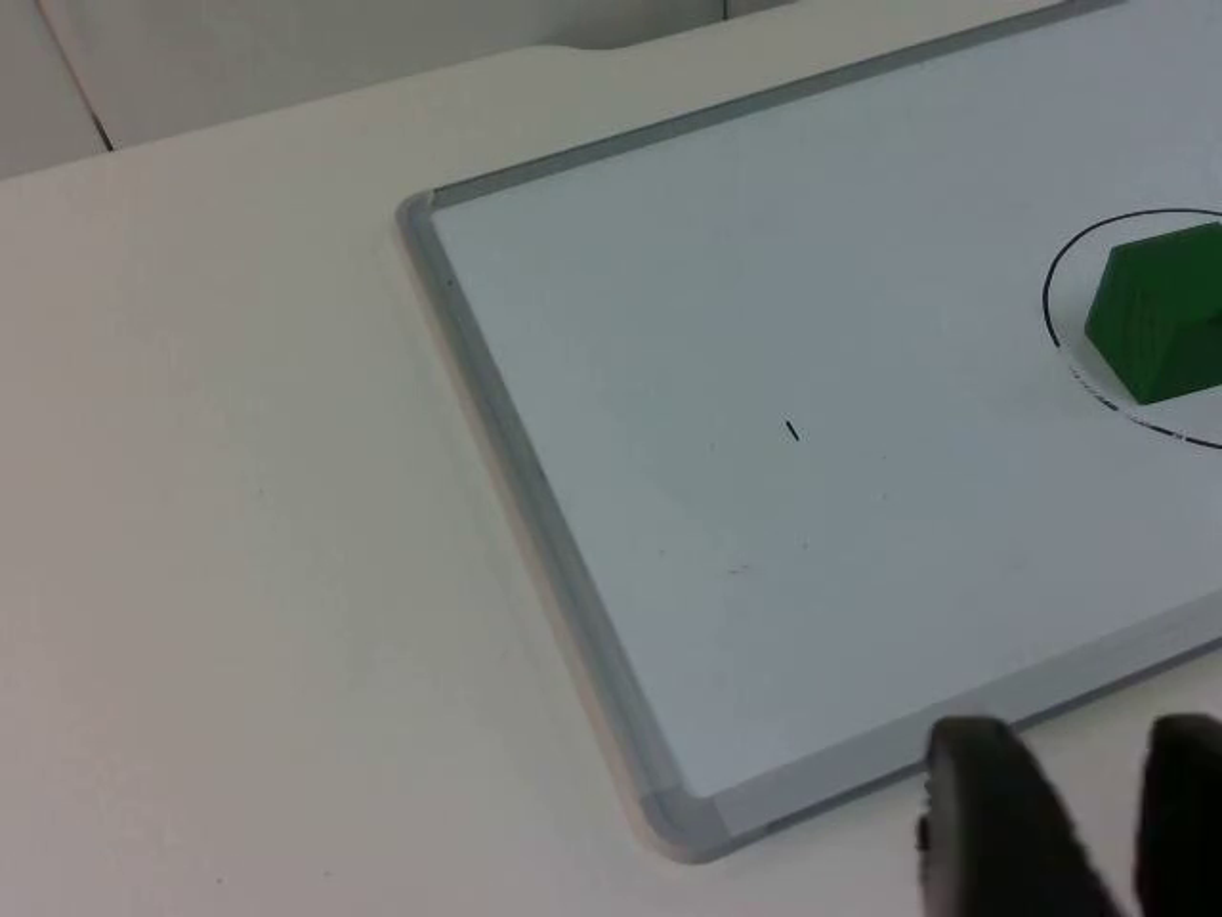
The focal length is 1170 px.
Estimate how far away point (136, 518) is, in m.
0.501
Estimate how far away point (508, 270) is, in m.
0.585
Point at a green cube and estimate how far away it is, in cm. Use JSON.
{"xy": [1156, 314], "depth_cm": 47.0}
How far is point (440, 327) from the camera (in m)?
0.564
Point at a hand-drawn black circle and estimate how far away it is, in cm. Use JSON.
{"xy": [1159, 211], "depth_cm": 57.4}
